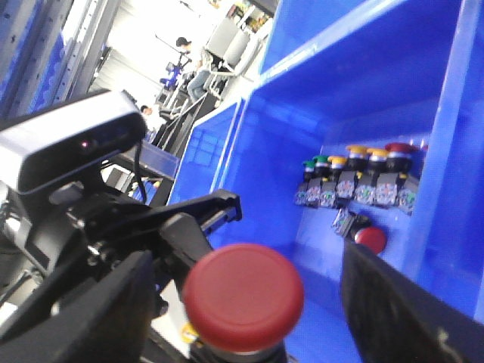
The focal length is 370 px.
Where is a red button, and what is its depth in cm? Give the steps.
Location: (244, 294)
Edge pixels: (187, 313), (301, 283)
Span in pixels = sqrt((301 - 187)^2 + (313 - 283)^2) = 118 px
Actual span ≈ 3.6 cm
Depth = focal length * actual span / span in pixels = 370 * 3.6 / 118 = 11.3 cm
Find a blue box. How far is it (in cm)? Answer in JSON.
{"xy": [392, 73], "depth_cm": 40.2}
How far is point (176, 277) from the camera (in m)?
0.203
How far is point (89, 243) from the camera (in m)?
0.181
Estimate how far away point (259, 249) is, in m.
0.127
